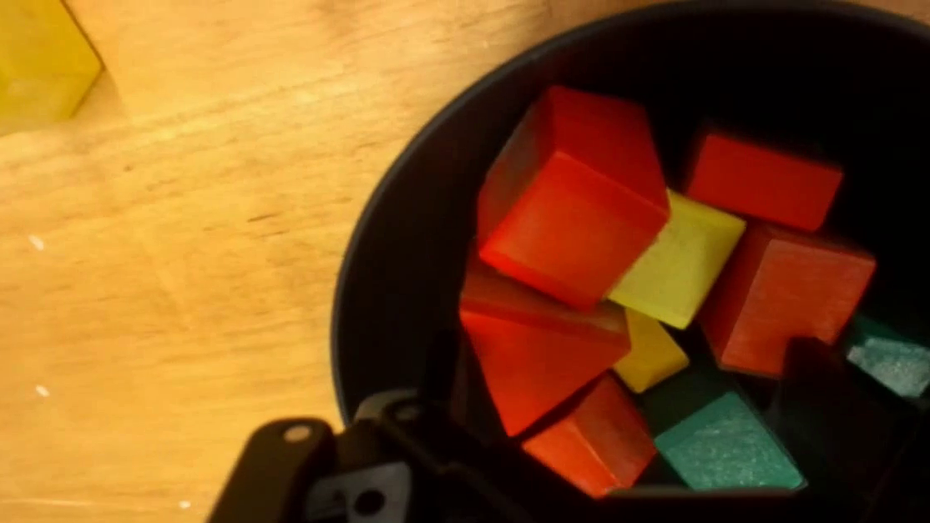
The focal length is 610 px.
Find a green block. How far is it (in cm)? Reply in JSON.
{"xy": [717, 445], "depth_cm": 17.8}
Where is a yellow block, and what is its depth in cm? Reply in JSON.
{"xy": [665, 284], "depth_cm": 16.0}
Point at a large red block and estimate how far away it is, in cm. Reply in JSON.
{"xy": [573, 197], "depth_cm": 13.6}
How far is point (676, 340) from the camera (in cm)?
19.4
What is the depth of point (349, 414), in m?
0.15
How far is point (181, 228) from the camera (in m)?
0.22
